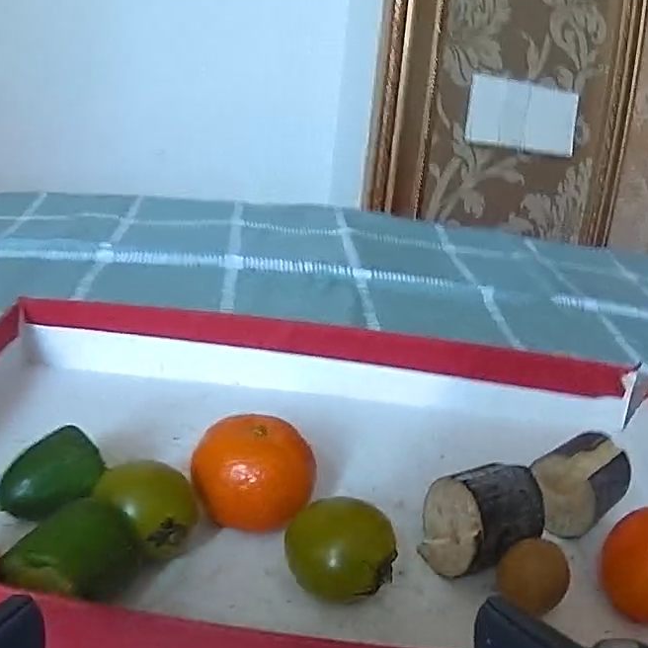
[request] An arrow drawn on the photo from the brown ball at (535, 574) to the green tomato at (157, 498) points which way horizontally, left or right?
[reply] left
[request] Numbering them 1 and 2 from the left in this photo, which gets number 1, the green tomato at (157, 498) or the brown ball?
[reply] the green tomato
